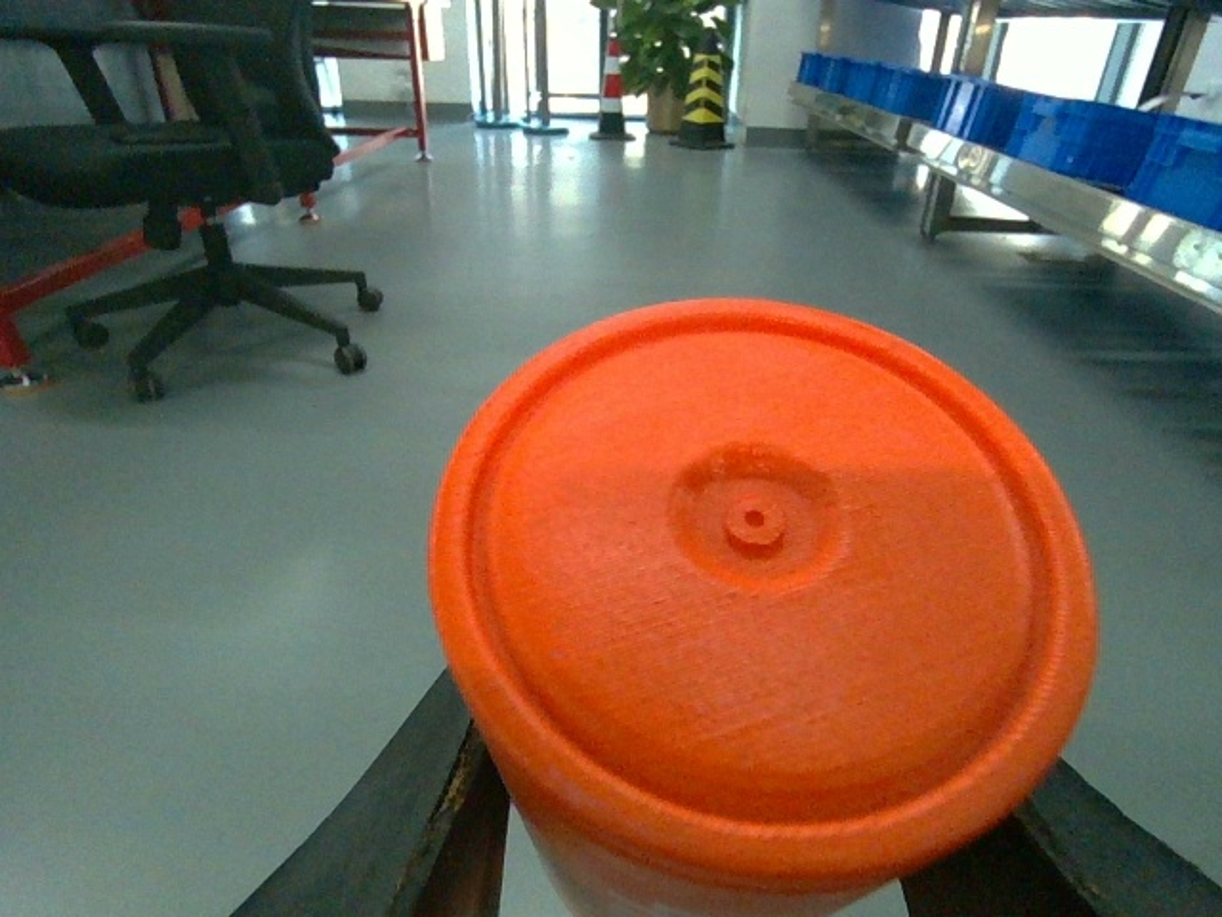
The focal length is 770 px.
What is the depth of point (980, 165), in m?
1.914
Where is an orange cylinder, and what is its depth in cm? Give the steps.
Position in the image: (764, 612)
Endpoints: (624, 313), (900, 875)
Size in the image = √((900 - 624)² + (875 - 313)²) = 626 px
True size ≈ 5.0 cm
Depth = focal length · true size / size in the image = 770 · 5.0 / 626 = 6.2 cm
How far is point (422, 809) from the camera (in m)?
0.065
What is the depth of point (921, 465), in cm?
6.4
